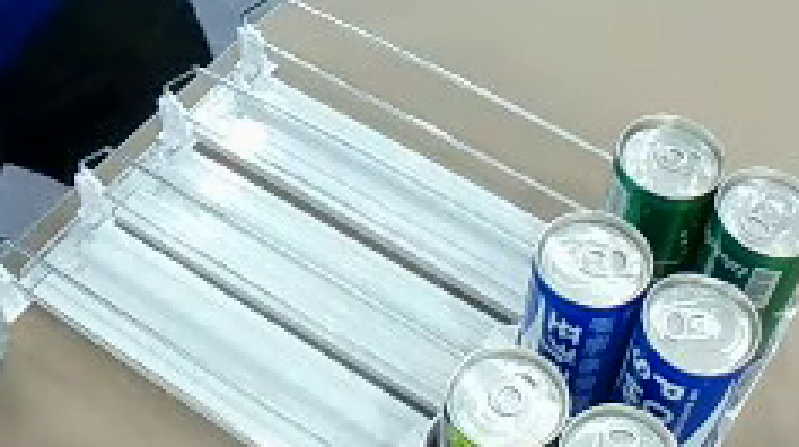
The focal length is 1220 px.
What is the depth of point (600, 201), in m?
0.707
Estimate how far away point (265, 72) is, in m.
0.759
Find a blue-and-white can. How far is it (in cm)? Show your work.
Pixel: (699, 330)
Endpoints: (646, 411), (727, 286)
Span in the image = sqrt((727 - 646)**2 + (411 - 286)**2) = 149 px
Real span ~ 6.4 cm
Depth = focal length * real span / span in the image = 1220 * 6.4 / 149 = 52.4 cm
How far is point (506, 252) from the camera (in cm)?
68.2
